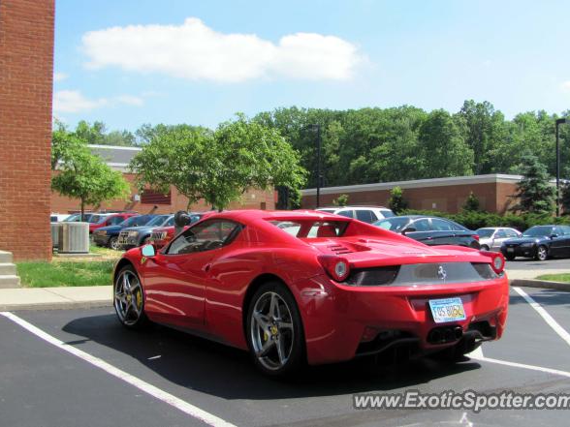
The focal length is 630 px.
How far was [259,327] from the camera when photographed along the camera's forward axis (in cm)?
530

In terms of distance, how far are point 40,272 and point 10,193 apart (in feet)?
7.54

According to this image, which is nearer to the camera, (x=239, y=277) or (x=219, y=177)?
(x=239, y=277)

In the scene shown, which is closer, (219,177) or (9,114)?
(9,114)

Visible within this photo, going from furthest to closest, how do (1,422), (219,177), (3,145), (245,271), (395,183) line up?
(395,183), (219,177), (3,145), (245,271), (1,422)

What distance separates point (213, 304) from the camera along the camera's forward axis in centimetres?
579

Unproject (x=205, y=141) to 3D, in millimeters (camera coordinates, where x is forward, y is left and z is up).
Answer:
(23949, 3015, 2738)

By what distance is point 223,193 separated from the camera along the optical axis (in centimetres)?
2174

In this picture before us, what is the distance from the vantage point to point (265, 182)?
76.4 ft

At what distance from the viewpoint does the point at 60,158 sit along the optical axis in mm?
30010

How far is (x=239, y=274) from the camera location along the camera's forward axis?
5503 mm

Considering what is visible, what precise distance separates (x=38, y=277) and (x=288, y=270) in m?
8.00

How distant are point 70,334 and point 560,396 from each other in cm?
517

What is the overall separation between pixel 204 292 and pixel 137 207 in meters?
47.6

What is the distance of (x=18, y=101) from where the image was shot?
43.8ft

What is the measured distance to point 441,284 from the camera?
5.04m

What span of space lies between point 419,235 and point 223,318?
1210cm

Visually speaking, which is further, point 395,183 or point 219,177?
point 395,183

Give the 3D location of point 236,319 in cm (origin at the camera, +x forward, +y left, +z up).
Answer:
(551, 43, -93)

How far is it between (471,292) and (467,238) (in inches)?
500

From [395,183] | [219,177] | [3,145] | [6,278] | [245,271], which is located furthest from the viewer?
[395,183]

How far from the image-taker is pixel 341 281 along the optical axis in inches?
187

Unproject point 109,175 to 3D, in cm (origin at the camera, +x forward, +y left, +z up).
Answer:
(3122, 877, 188)
